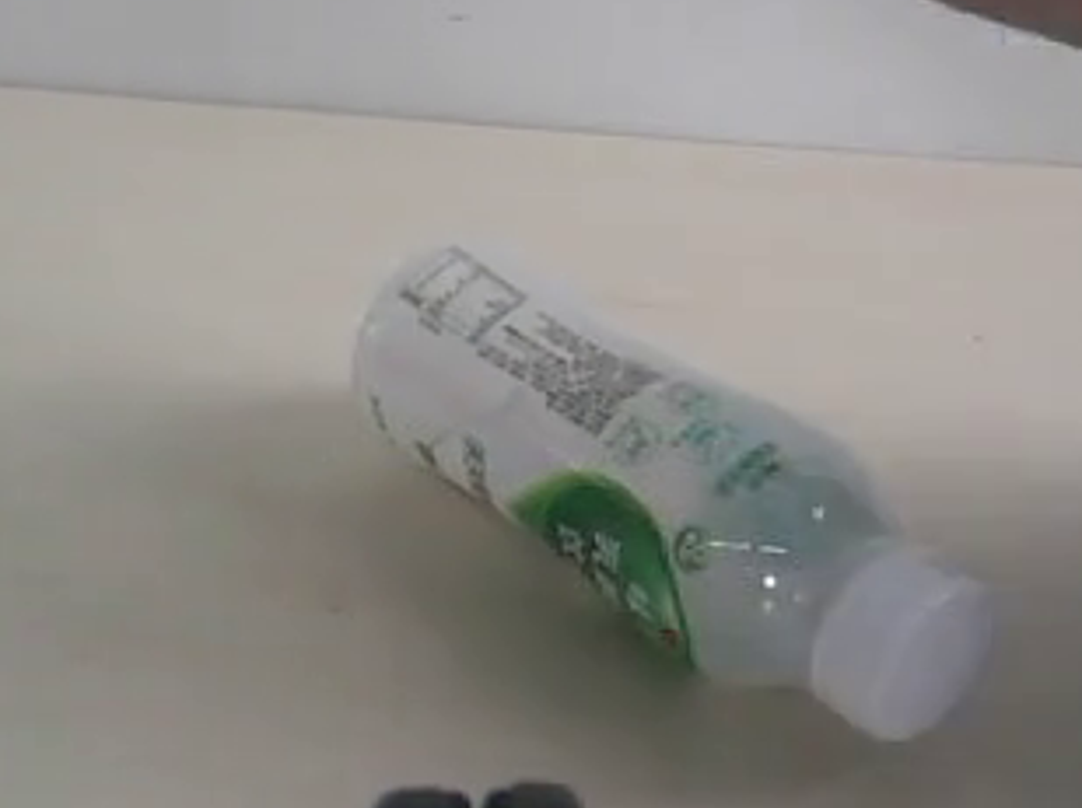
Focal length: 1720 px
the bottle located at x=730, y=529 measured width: 6 centimetres.
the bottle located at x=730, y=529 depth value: 36 centimetres.
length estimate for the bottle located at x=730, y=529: 17 centimetres.
